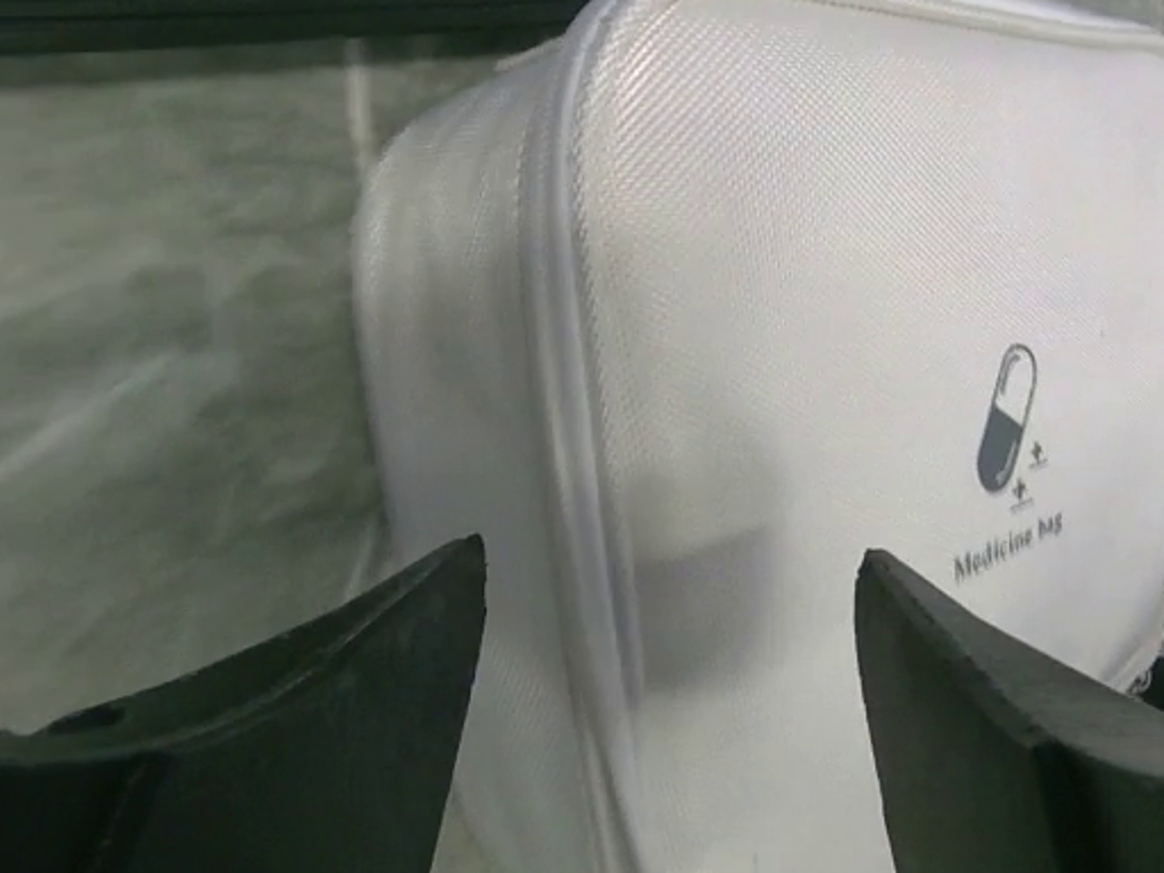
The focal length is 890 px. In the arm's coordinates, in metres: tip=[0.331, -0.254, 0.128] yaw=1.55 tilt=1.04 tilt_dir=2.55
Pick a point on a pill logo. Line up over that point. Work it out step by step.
Pill logo: at (1012, 396)
Where the gripper would land: (630, 555)
Gap right in the image ~ 0.120 m
Gap up in the image ~ 0.029 m
Image right, in the arm's axes = (cos(yaw), sin(yaw)) = (cos(1.55), sin(1.55)) = (0.021, 1.000)
Image up, in the arm's axes = (-sin(yaw), cos(yaw)) = (-1.000, 0.021)
Move = gap right * image right + gap up * image up = 0.120 * (0.021, 1.000) + 0.029 * (-1.000, 0.021) = (-0.026, 0.121) m
New position = tip + move = (0.331, -0.254) + (-0.026, 0.121) = (0.305, -0.133) m
Length of the move = sqrt((-0.026)**2 + 0.121**2) = 0.124 m
Lined up already (within 0.02 m)? 0.124 >= 0.02, so no
